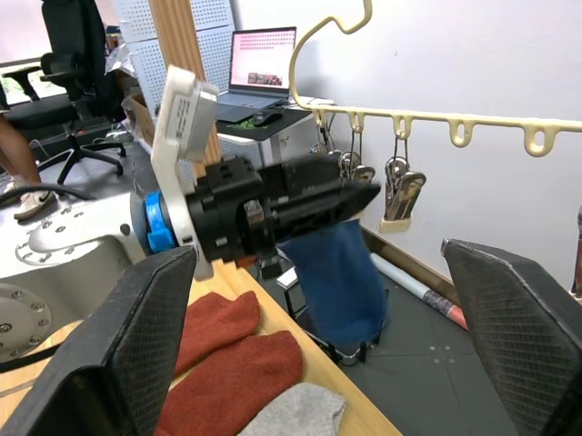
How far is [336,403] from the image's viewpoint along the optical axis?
32.4 centimetres

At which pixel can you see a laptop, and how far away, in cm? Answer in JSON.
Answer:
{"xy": [261, 64], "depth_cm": 134.1}

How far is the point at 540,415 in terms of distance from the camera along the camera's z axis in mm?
67

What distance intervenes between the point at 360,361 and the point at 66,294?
39.51 inches

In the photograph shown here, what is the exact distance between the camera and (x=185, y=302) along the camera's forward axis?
0.310ft

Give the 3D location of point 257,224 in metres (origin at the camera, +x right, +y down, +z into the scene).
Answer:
(-0.018, 0.006, 0.197)

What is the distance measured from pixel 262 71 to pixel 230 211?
126.9 centimetres

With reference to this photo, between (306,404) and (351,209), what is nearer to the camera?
(351,209)

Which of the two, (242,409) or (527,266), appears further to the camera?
(242,409)

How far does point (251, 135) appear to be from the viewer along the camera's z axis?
1.043 meters

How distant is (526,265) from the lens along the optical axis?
7.7 centimetres

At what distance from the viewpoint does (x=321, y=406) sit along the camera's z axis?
0.323 meters

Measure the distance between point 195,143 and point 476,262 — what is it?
0.488 feet

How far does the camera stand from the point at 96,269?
0.182 meters

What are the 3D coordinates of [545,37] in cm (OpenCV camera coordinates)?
(52.6, -36.6, 72.6)

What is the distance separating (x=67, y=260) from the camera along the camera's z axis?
0.566ft

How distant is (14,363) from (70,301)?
50mm

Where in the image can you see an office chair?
(64, 54)

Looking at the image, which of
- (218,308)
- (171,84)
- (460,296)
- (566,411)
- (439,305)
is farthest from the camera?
(439,305)

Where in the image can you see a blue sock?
[336,272]
